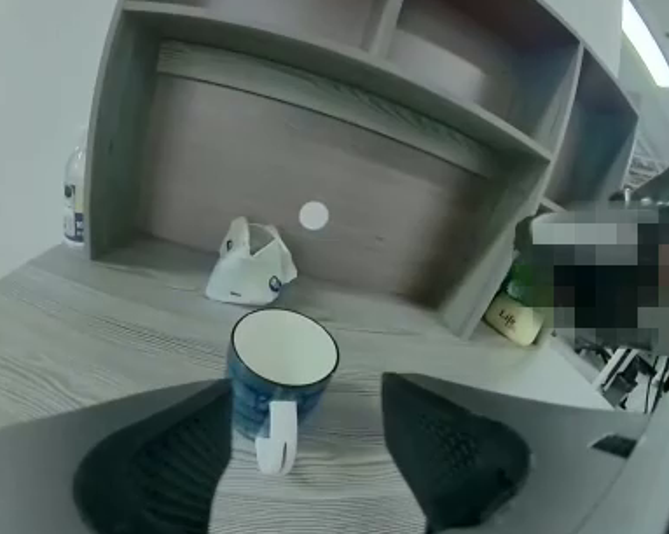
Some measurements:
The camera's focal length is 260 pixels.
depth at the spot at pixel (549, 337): 55.0 cm
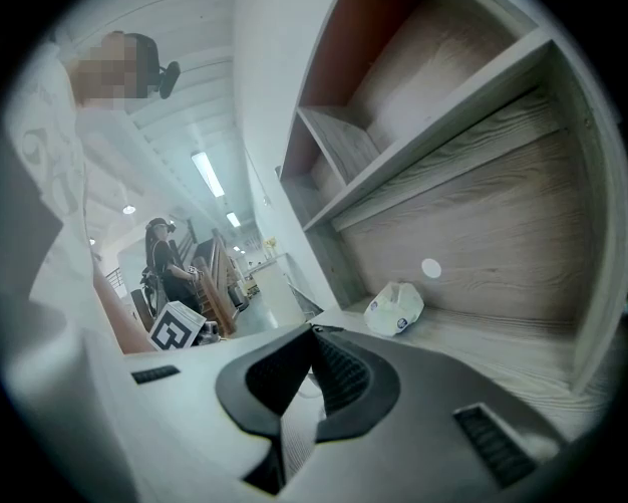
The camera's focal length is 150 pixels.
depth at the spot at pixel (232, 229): 332.5 cm
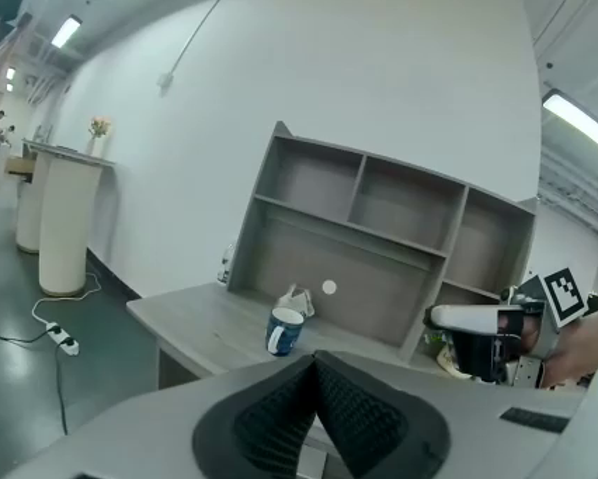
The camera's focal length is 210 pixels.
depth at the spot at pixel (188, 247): 96.8 cm
